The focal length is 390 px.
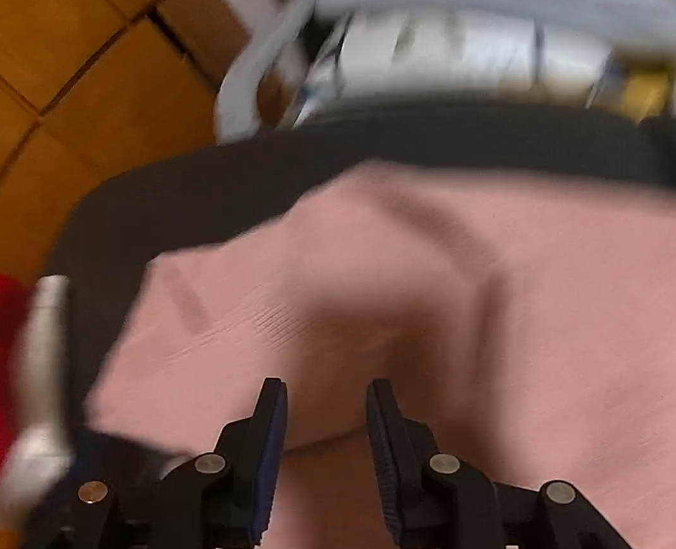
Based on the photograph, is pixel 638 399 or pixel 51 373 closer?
pixel 638 399

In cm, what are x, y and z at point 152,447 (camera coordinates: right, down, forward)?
(-13.1, 12.2, 23.5)

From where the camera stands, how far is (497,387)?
5.96 inches

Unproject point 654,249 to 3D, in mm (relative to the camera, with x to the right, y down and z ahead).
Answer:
(151, -13, 141)

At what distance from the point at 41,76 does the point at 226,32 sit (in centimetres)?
67.2

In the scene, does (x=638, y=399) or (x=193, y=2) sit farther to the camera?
(x=193, y=2)

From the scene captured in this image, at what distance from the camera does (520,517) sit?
6.2 cm

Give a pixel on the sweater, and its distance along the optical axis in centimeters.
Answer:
(525, 317), 15.6 centimeters

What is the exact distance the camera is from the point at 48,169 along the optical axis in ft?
2.371

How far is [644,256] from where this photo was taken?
0.141 m

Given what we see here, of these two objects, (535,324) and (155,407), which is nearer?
(535,324)

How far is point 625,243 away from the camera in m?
0.149

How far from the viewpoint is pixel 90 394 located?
0.314 metres

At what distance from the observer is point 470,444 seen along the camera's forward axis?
15.1 cm

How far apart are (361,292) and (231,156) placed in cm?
26.5

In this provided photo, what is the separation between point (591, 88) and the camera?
1.361 feet

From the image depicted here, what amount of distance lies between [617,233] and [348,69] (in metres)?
0.533

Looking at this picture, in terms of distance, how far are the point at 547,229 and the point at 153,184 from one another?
0.462 meters
